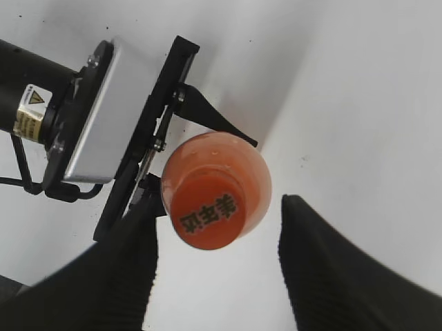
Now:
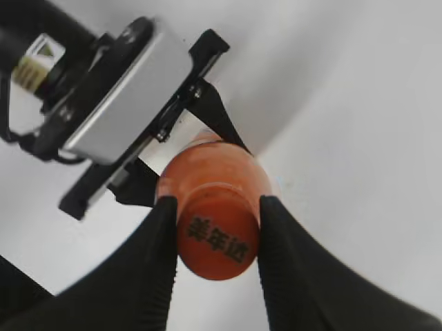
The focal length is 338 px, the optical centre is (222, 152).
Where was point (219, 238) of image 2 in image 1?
[208, 212]
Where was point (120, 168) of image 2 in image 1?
[135, 187]
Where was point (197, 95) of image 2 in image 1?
[181, 99]
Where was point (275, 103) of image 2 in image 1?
[267, 88]
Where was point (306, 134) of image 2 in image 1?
[306, 108]
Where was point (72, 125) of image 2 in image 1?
[67, 156]
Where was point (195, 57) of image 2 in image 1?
[171, 66]
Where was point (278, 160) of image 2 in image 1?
[286, 141]
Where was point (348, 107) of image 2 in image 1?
[339, 71]
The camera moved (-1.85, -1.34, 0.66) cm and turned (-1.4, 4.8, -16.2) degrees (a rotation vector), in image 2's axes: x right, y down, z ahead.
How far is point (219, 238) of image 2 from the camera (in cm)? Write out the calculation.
Same point in image 1: (208, 212)
Lens distortion: small
Without the rotation = (208, 212) rotated by (1.4, -4.8, 16.2) degrees = (165, 194)
Disparity in x = 165 − 219 = -54 px
Pixels from centre = 165 − 222 = -57 px
Depth = (focal length × move right − pixels from centre × move ahead) / disparity = (338 × (-1.85) − (-57) × 0.66) / (-54) = (-625.3 − (-37.62)) / (-54) = -587.68 / (-54) = 10.9 cm
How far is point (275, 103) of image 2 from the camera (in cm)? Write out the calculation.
Same point in image 1: (267, 88)
Lens distortion: small
Without the rotation = (267, 88) rotated by (1.4, -4.8, 16.2) degrees = (256, 91)
Disparity in x = 256 − 275 = -19 px
Pixels from centre = 256 − 222 = 34 px
Depth = (focal length × move right − pixels from centre × move ahead) / disparity = (338 × (-1.85) − 34 × 0.66) / (-19) = (-625.3 − 22.44) / (-19) = -647.74 / (-19) = 34.1 cm
